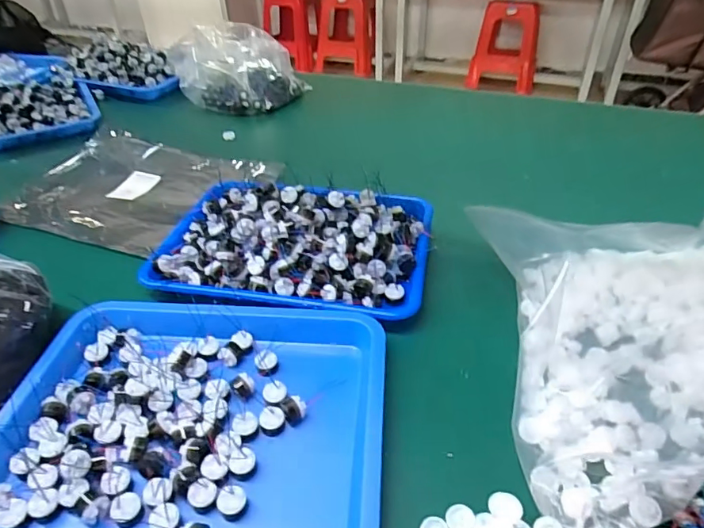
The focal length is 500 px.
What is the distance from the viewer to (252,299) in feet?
1.798

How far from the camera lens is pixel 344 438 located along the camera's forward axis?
0.444 meters

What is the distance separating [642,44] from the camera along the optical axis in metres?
2.419

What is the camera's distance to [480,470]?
41.5 centimetres

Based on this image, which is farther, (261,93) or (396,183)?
(396,183)

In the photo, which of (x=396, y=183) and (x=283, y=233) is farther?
(x=396, y=183)

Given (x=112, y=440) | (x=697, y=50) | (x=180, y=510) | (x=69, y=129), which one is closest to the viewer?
(x=180, y=510)

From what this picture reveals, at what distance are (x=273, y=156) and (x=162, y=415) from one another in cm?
76.2

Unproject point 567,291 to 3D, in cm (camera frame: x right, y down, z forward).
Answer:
(24.5, 3.1, 56.9)

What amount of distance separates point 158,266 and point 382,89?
0.788 metres

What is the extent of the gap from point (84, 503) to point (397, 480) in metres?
0.243

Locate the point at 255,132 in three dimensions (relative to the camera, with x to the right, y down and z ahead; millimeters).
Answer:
(-211, -289, 1092)

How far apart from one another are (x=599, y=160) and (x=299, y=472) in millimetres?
1064

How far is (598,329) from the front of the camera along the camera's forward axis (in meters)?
0.533

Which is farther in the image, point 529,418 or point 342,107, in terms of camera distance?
point 342,107

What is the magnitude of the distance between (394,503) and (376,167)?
918 mm

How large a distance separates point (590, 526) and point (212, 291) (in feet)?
1.365

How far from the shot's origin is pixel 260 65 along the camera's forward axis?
107.3 centimetres

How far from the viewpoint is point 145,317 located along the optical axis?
1.648ft

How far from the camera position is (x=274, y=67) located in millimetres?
1075

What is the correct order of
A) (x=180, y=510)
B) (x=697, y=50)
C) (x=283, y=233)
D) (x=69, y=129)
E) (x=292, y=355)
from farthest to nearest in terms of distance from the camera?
(x=697, y=50), (x=69, y=129), (x=283, y=233), (x=292, y=355), (x=180, y=510)

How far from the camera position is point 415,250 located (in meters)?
0.639

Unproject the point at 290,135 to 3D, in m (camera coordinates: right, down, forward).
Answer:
(-0.138, -0.288, 1.118)
